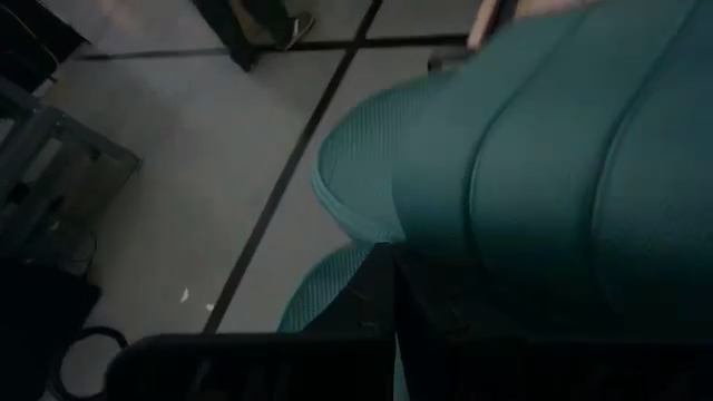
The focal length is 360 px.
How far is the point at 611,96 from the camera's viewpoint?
0.075 metres

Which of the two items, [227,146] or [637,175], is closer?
[637,175]

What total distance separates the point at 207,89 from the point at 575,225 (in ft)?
7.906

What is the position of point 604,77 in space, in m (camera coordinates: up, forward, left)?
(0.028, 0.078, -0.054)

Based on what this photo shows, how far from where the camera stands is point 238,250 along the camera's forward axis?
1525 mm

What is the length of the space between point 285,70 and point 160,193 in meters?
0.937

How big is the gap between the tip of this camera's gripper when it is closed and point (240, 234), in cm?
154.7

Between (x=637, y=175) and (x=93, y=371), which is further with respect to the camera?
(x=93, y=371)

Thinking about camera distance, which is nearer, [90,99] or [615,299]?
[615,299]

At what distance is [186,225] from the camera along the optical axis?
1.726m

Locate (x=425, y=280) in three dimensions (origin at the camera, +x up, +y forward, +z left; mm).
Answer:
(-17, 80, -15)

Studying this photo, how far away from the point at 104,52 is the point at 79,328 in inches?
99.02

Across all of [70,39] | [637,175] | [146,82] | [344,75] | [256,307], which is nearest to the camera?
[637,175]

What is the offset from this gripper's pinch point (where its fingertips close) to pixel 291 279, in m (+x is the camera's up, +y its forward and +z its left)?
(-0.264, 1.248, 0.264)

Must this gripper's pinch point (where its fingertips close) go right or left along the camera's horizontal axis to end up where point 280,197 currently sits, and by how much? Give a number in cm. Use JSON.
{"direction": "left", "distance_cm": 34.9}

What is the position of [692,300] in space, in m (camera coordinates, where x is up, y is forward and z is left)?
(-0.018, 0.068, -0.063)

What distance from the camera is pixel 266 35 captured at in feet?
7.053

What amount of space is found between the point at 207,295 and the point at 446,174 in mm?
1590

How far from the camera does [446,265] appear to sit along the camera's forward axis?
0.304 feet

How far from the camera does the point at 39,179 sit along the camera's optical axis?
7.182 feet

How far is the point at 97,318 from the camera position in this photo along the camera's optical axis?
1.685 m

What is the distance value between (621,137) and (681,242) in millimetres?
22

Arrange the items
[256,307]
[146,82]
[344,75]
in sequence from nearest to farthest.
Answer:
[256,307] → [344,75] → [146,82]

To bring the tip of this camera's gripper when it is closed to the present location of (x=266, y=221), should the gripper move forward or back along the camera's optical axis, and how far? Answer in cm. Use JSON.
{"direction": "forward", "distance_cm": 142.3}

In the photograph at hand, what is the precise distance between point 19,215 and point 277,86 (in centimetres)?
172.6

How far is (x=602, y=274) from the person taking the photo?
7.2cm

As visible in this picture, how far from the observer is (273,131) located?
69.10 inches
